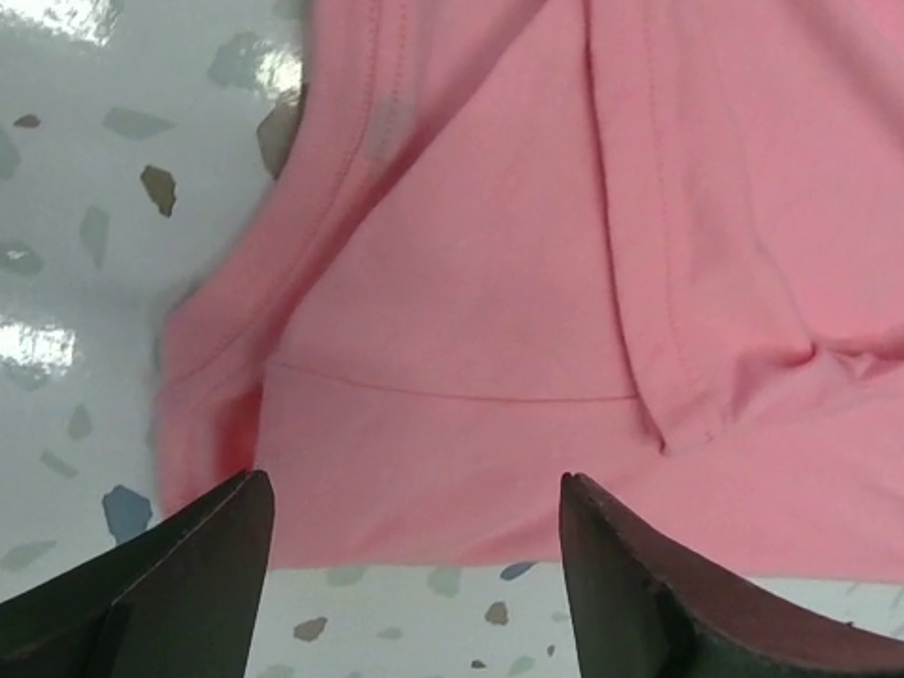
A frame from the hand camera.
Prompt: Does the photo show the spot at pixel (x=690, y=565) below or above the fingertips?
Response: In the photo, the spot at pixel (x=690, y=565) is below the fingertips.

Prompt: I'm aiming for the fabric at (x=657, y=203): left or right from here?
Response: Right, as far as I can tell.

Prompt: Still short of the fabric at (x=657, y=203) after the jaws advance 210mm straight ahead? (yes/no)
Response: No.

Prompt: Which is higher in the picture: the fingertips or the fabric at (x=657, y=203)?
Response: The fabric at (x=657, y=203) is higher in the picture.

